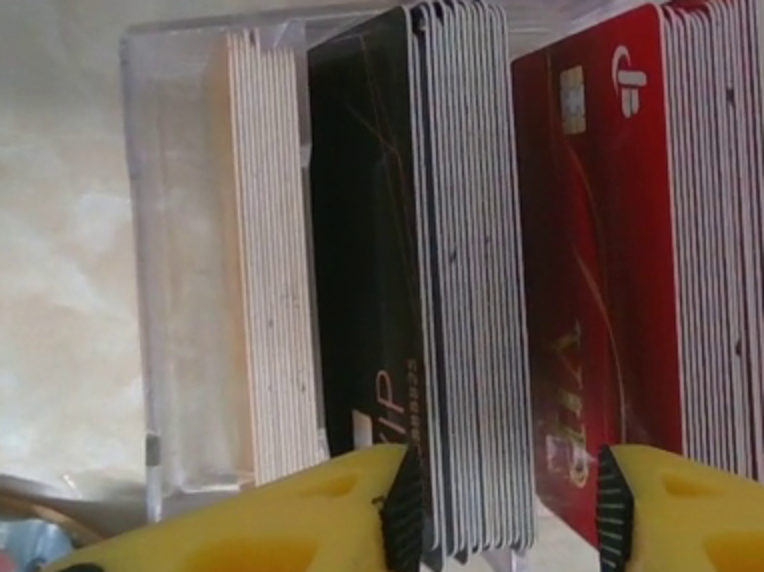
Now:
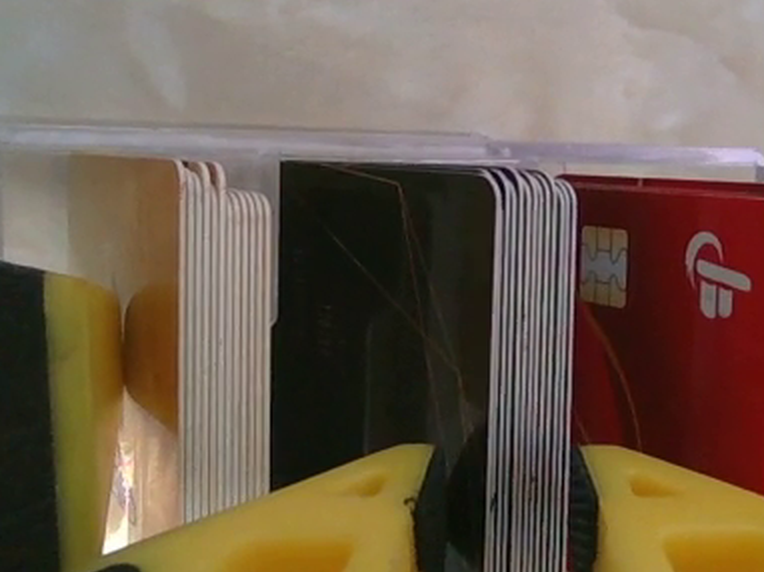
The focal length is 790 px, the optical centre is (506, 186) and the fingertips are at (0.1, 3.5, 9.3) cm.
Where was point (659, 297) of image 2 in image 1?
[602, 113]
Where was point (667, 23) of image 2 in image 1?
out of view
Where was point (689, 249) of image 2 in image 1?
[613, 64]
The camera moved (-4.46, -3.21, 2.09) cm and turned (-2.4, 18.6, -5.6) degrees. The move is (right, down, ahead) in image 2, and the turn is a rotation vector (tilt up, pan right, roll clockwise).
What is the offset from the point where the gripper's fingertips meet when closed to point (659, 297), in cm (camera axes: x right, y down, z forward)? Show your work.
Same point in image 1: (602, 113)
Lens distortion: small
Corrected for the turn = (602, 113) rotated by (2.4, -18.6, 5.6) degrees = (352, 75)
Disparity in x = 352 − 659 = -307 px
Pixels from centre = 352 − 506 = -154 px
Depth = (focal length × move right − pixels from centre × move ahead) / disparity = (790 × (-4.46) − (-154) × 2.09) / (-307) = (-3523.4 − (-321.86)) / (-307) = -3201.54 / (-307) = 10.4 cm
Right of the camera = (x − centre x) × depth / focal length = (659 − 506) × 10.4 / 790 = 2.0 cm
Down from the camera = (y − centre y) × depth / focal length = (297 − 186) × 10.4 / 790 = 1.5 cm
From the fingertips = (right, down, depth) − fingertips = (2.0, 1.5, 10.4) − (0.1, 3.5, 9.3) = (1.9, -2.0, 1.1) cm
Is that point where the fingertips would close? no
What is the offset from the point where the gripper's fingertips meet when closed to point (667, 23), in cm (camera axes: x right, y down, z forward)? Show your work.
Same point in image 1: out of view, so can't triangulate
Estimated depth ≈ 17.5 cm
Right of the camera = (x − centre x) × depth / focal length = (667 − 506) × 17.5 / 790 = 3.6 cm
Down from the camera = (y − centre y) × depth / focal length = (23 − 186) × 17.5 / 790 = -3.6 cm
From the fingertips = (right, down, depth) − fingertips = (3.6, -3.6, 17.5) − (0.1, 3.5, 9.3) = (3.5, -7.1, 8.2) cm
Is that point where the fingertips would close? no
